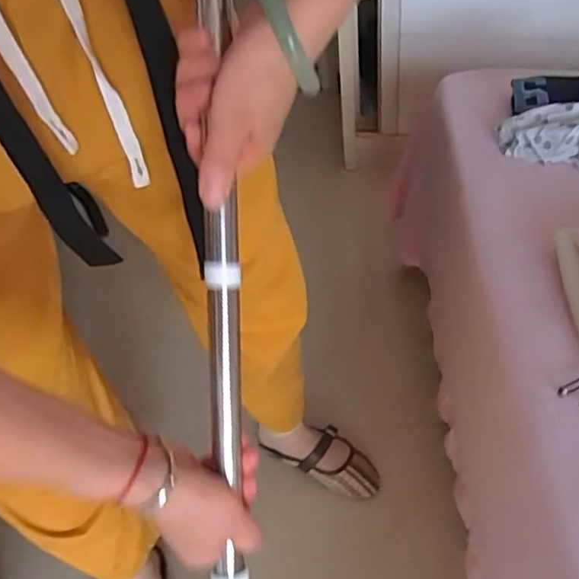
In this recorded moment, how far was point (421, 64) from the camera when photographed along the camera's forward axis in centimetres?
155.2

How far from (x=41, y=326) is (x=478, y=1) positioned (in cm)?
135.9

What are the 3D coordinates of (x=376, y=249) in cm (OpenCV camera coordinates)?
(29.4, -11.5, 174.6)

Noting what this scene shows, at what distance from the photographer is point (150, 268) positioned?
1.252m

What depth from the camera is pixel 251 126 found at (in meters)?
0.381

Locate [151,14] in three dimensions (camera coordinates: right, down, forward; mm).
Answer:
(-88, -194, 470)

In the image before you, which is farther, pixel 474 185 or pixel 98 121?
pixel 474 185

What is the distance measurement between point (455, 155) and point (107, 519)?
73.7 centimetres

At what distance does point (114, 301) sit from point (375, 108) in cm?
93.7

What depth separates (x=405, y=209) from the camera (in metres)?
1.285

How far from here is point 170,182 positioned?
0.572 metres

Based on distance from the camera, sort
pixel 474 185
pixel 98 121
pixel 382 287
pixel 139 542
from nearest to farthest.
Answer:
pixel 98 121 → pixel 139 542 → pixel 474 185 → pixel 382 287

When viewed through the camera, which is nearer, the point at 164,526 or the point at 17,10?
the point at 164,526

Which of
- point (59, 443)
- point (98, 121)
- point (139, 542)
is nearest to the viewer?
point (59, 443)

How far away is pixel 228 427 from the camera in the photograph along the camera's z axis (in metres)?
0.420

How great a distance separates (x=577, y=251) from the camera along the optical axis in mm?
630

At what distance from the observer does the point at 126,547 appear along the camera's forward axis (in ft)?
2.445

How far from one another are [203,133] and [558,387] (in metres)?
0.412

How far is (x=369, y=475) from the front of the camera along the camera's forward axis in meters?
0.932

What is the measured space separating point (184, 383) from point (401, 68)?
104.6 centimetres

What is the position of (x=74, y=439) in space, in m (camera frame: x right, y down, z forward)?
(-0.119, 0.093, 0.357)

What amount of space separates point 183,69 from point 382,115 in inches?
53.66
